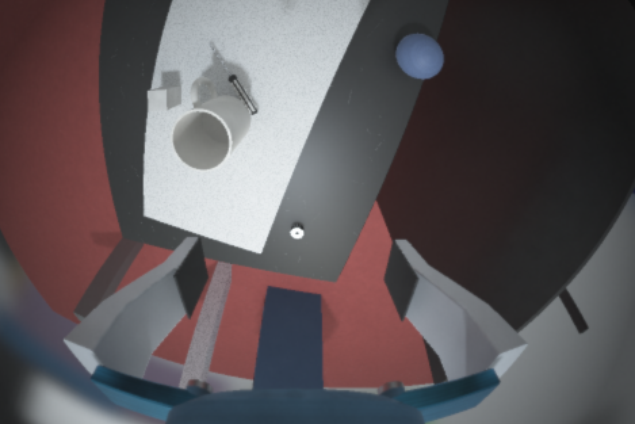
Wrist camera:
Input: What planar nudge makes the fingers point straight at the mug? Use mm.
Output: left: 149, up: 39
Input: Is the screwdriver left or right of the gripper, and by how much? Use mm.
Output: left: 85
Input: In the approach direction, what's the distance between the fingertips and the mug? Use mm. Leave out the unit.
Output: 306
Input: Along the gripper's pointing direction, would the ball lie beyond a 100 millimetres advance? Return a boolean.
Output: true
